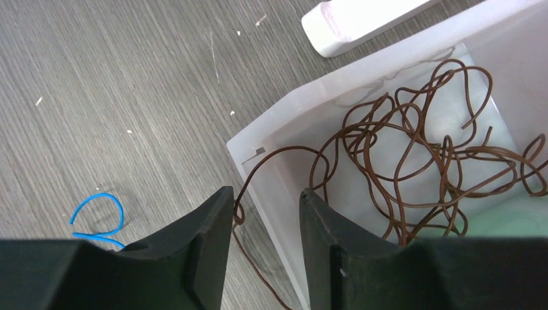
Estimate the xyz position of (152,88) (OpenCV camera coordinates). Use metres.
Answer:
(-0.085, -0.046, 0.201)

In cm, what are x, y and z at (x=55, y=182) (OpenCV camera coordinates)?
(-15.4, 1.9, 20.0)

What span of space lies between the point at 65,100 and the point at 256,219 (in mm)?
159

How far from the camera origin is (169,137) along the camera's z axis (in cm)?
20.0

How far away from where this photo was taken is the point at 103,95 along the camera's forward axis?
0.662ft

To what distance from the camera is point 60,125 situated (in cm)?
20.2

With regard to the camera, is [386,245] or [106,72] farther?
[106,72]

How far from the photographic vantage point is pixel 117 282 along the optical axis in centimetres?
4.2

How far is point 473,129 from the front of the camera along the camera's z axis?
0.616ft

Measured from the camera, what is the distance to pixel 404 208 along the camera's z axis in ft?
0.62

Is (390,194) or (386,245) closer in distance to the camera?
(386,245)

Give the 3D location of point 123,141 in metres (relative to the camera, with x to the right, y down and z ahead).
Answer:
(-0.105, -0.009, 0.200)

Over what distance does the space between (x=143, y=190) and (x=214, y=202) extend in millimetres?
108

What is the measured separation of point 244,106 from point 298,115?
0.09 metres

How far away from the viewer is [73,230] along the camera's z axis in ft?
0.65

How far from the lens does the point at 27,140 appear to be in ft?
0.66

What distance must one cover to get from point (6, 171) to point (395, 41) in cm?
28.7

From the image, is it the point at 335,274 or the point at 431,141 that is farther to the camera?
the point at 431,141

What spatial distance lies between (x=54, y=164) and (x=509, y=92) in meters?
0.30

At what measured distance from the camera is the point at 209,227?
8.9cm

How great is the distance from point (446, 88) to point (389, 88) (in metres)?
0.04
